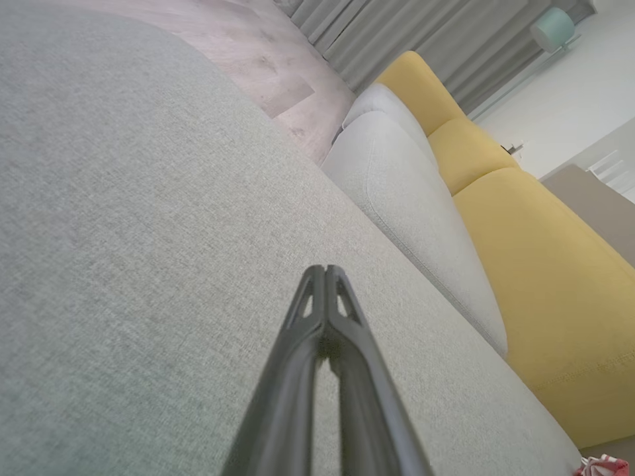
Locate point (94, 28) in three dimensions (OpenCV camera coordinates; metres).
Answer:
(-0.179, -0.169, 0.259)

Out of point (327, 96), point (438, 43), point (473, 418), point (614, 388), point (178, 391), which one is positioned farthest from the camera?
point (438, 43)

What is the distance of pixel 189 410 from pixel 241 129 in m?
0.253

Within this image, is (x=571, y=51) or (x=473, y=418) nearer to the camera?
(x=473, y=418)

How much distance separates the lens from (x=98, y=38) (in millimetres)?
252

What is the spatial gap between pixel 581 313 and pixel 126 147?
37.05 inches

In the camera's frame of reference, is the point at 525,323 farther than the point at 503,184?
No

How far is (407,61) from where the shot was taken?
2.511m

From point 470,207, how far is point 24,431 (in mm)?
1560

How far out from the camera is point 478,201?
142.0 centimetres

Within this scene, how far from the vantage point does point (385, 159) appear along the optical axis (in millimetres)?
850

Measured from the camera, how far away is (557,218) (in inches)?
40.57

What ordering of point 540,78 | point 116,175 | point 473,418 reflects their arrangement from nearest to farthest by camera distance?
1. point 116,175
2. point 473,418
3. point 540,78

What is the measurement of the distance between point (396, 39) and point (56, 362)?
3.705 meters

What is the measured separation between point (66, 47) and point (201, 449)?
26.4cm

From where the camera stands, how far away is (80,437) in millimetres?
106

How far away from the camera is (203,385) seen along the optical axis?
14.2cm

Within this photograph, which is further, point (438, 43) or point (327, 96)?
point (438, 43)

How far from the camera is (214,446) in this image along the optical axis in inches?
5.18

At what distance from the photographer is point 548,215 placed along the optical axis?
41.70 inches

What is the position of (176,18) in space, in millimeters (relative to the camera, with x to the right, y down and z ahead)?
(-550, -857, 1270)

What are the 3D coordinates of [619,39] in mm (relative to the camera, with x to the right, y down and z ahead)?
(2076, -1375, 2109)

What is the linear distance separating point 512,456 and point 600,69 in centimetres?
274.1
